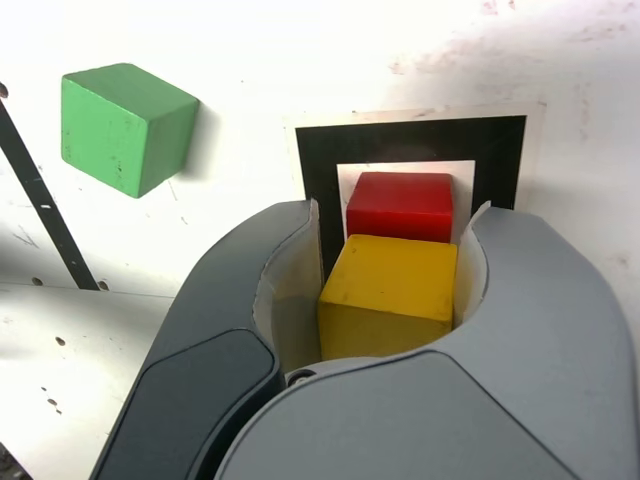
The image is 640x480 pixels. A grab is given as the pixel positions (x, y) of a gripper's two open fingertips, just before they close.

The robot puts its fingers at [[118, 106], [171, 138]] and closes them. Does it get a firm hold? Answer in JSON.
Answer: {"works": false, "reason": "too_narrow"}

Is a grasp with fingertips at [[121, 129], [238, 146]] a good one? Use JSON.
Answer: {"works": false, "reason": "finger_hits_object"}

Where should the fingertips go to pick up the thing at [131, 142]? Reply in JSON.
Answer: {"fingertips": [[69, 49], [229, 139]]}

